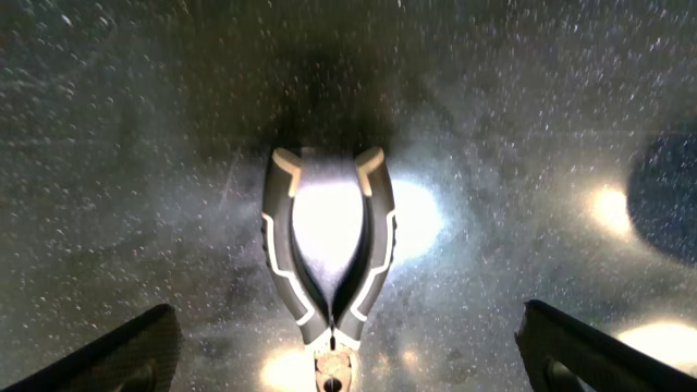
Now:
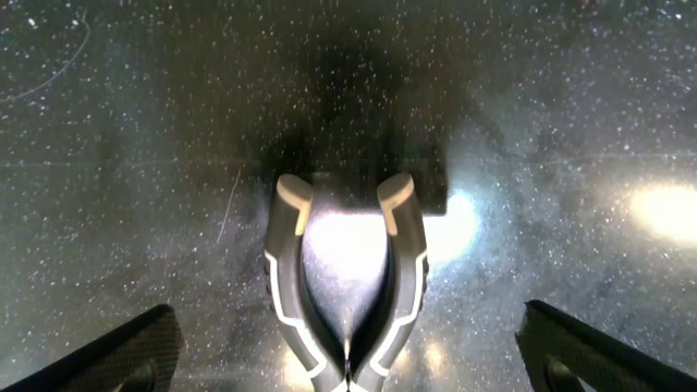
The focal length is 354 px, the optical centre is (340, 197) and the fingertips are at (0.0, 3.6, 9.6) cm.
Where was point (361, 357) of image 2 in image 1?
[342, 307]
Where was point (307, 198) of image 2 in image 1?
[298, 166]
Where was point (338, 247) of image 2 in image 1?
[321, 213]
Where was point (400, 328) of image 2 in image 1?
[375, 276]
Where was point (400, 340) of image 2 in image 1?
[375, 287]
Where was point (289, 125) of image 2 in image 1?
[281, 108]
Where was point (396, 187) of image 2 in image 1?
[370, 155]
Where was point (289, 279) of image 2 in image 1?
[283, 235]
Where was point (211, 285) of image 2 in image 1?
[213, 249]
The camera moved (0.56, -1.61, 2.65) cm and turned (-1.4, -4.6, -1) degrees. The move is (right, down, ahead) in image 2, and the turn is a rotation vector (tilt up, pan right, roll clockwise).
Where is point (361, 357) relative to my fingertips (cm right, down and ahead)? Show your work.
Same point in image 1: (342, 307)
Lens distortion: small
With the camera's turn undone = (342, 307) rotated by (1.4, 4.6, 1) degrees = (369, 298)
Disparity in y = 298 - 357 = -59 px
Pixels from centre = 298 - 197 = 101 px
Depth = (focal length * move down - pixels from centre * move ahead) / disparity = (354 * (-1.61) - 101 * 2.65) / (-59) = (-569.94 - 267.65) / (-59) = -837.59 / (-59) = 14.2 cm
Right of the camera = (x - centre x) * depth / focal length = (361 - 340) * 14.2 / 354 = 0.8 cm
Down from the camera = (y - centre y) * depth / focal length = (357 - 197) * 14.2 / 354 = 6.4 cm
From the fingertips = (right, down, depth) - fingertips = (0.8, 6.4, 14.2) - (0.0, 3.6, 9.6) = (0.8, 2.8, 4.6) cm
If I closed now, would that point be between the fingertips? no
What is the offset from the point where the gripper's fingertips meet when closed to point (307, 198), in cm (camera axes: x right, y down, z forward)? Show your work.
Same point in image 1: (298, 166)
Lens distortion: small
With the camera's turn undone = (298, 166) rotated by (1.4, 4.6, 1) degrees = (327, 157)
Disparity in y = 157 - 198 = -41 px
Pixels from centre = 157 - 197 = -40 px
Depth = (focal length * move down - pixels from centre * move ahead) / disparity = (354 * (-1.61) - (-40) * 2.65) / (-41) = (-569.94 - (-106)) / (-41) = -463.94 / (-41) = 11.3 cm
Right of the camera = (x - centre x) * depth / focal length = (307 - 340) * 11.3 / 354 = -1.1 cm
Down from the camera = (y - centre y) * depth / focal length = (198 - 197) * 11.3 / 354 = 0.0 cm
From the fingertips = (right, down, depth) - fingertips = (-1.1, 0.0, 11.3) - (0.0, 3.6, 9.6) = (-1.1, -3.6, 1.7) cm
If I closed now, would that point be between the fingertips? no
